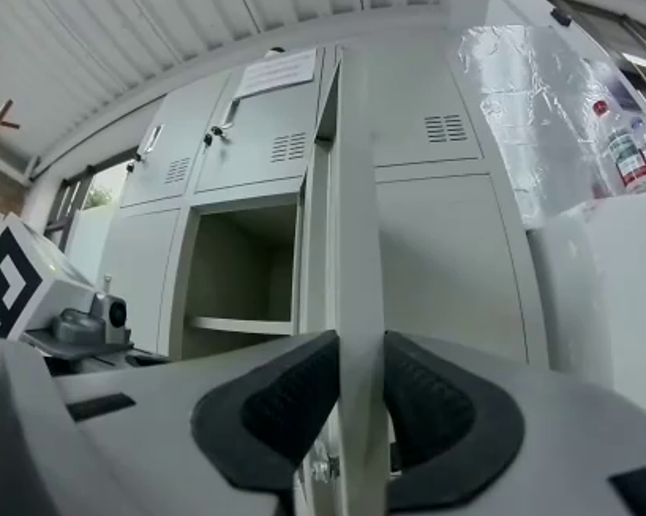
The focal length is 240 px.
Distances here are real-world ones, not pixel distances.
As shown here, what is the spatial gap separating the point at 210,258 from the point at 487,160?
575 millimetres

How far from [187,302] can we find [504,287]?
52.6 centimetres

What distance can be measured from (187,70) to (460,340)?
2.194 metres

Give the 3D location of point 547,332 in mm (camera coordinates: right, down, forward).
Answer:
(299, 117, 242)

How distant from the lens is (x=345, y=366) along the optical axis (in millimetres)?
110

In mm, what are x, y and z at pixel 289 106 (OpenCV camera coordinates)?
(-81, -322, 452)

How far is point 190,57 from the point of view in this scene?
1389 millimetres

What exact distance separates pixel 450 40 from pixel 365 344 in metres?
0.774

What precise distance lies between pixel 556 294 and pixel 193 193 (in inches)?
25.67

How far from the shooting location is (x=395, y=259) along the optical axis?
1.036ft

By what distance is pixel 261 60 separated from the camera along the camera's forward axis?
21.39 inches

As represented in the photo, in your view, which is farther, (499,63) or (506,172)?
(499,63)

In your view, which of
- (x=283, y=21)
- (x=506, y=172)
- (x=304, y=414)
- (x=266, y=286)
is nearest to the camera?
(x=304, y=414)

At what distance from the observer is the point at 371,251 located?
4.44 inches

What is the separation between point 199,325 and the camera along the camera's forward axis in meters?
0.440

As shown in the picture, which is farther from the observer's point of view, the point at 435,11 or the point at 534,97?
the point at 435,11

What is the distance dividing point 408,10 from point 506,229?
5.325ft

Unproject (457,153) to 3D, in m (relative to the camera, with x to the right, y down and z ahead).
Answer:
(0.215, -0.165, 0.320)

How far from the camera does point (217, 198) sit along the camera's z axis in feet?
1.440

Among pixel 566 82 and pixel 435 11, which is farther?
pixel 435 11

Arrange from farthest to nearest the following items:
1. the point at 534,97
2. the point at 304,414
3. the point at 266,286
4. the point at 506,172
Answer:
the point at 266,286 → the point at 534,97 → the point at 506,172 → the point at 304,414

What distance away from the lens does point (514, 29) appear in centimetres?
37.7

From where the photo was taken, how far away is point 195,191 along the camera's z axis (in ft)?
1.523
